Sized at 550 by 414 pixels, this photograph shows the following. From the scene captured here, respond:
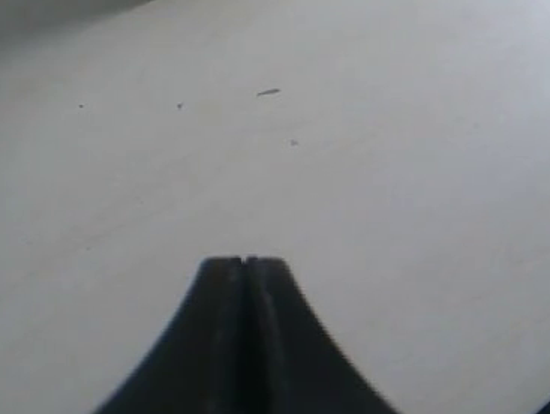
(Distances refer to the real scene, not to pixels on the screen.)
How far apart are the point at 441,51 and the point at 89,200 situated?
22.6 centimetres

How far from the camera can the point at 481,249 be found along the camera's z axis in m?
0.419

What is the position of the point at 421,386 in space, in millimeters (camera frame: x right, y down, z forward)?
(74, 89, 394)

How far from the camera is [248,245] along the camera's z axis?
388 mm

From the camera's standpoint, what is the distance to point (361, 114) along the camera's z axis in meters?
0.421

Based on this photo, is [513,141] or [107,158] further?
[513,141]

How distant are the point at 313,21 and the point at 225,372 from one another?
366 millimetres

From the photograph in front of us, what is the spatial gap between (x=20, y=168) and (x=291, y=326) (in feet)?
0.999

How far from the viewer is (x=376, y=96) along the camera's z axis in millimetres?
426

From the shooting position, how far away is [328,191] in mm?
406

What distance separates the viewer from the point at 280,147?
405 mm

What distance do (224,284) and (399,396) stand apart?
30.4 centimetres

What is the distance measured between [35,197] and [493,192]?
25.2 cm

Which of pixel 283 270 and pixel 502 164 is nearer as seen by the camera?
pixel 283 270

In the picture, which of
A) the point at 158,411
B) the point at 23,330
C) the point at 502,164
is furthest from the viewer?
the point at 502,164

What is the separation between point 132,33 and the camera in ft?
1.307

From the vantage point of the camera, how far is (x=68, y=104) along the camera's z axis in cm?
38.1

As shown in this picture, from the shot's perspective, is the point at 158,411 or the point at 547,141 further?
the point at 547,141

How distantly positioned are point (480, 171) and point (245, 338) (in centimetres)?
35.5

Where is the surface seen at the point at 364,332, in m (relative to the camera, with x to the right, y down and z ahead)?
(0.046, 0.063, 0.393)

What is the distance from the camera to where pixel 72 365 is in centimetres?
35.5

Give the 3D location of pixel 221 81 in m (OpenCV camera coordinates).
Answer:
(-0.030, -0.069, 0.405)

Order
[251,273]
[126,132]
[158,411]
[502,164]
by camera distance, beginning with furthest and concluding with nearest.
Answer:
1. [502,164]
2. [126,132]
3. [251,273]
4. [158,411]
